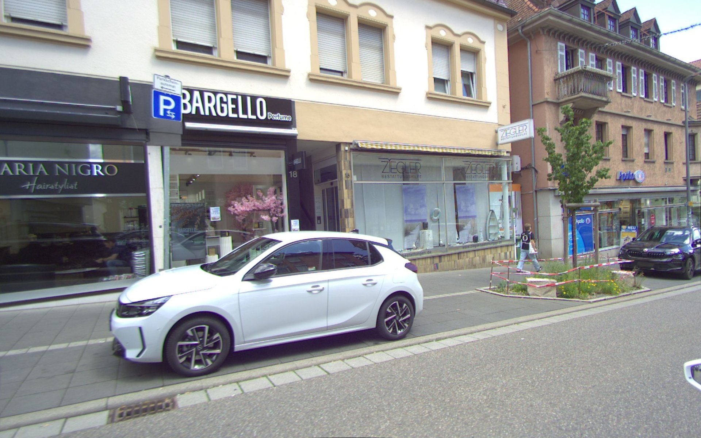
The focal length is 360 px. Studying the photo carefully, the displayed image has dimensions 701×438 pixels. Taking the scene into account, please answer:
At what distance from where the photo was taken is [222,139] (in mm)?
8267

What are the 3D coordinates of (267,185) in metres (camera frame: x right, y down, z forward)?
(-2.21, -0.88, 9.29)

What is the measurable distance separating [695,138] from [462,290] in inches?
1194

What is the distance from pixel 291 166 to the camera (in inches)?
358

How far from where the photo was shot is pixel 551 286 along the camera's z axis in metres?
8.03

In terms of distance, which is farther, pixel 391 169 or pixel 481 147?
pixel 481 147

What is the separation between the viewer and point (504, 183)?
1355 cm

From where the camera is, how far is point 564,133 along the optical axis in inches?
365

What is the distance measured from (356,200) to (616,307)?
6750 mm

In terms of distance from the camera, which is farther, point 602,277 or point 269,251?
point 602,277

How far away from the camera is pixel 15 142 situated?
696 cm

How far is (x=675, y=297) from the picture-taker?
7743 mm

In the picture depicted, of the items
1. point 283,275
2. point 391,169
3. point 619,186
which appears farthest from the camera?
point 619,186

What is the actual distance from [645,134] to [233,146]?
22.2 metres

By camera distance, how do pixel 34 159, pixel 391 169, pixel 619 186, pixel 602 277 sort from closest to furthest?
pixel 34 159
pixel 602 277
pixel 391 169
pixel 619 186

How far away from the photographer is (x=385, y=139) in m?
10.4

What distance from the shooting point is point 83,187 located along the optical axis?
6956 millimetres

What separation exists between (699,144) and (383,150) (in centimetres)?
3024

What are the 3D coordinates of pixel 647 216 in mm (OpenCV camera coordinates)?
(15970, -267, 19537)

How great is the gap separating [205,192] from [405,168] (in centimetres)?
798

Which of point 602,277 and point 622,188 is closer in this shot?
point 602,277

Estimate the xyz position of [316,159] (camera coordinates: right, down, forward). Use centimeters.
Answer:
(-114, -187, 1126)

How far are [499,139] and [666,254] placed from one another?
5.99 m
